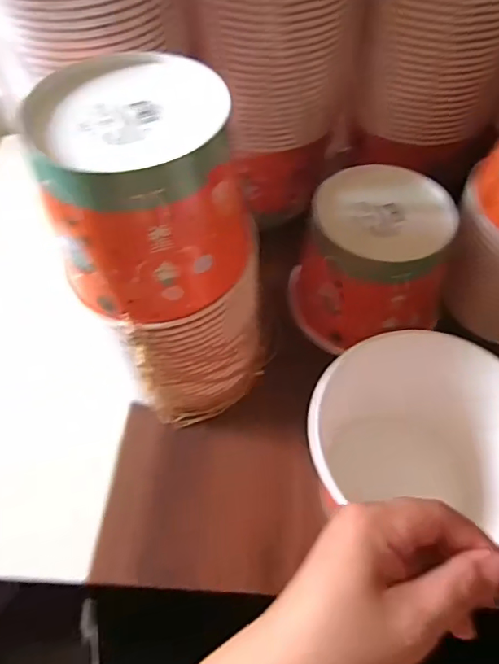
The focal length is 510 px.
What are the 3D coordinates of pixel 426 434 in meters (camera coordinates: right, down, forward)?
(0.166, 0.096, 0.475)

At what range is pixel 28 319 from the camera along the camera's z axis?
733 mm

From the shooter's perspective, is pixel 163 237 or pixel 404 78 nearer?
pixel 163 237

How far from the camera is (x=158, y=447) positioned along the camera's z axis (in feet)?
1.641

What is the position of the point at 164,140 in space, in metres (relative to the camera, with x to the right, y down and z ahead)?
(-0.053, -0.119, 0.308)

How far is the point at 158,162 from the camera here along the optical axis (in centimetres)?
30.0

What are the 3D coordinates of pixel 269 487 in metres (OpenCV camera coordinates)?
(0.019, 0.147, 0.493)

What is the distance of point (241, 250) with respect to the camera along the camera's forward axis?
0.414m

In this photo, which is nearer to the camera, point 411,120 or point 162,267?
point 162,267

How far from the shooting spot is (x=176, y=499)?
1.564 ft

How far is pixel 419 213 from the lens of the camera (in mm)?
467

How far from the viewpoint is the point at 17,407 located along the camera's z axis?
2.380ft

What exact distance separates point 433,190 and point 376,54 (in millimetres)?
148

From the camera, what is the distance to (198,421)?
1.707ft

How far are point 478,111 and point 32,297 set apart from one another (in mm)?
623

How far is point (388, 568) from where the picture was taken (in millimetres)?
241

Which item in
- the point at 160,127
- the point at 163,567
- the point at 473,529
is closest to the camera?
the point at 473,529

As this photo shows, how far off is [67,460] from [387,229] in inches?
22.90

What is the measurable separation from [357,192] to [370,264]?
0.085 m

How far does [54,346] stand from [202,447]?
364mm

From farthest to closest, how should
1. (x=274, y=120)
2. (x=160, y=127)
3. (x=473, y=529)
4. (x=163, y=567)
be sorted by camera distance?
(x=274, y=120) > (x=163, y=567) > (x=160, y=127) > (x=473, y=529)

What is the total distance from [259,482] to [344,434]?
0.097 meters

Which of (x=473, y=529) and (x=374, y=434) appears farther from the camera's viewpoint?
(x=374, y=434)
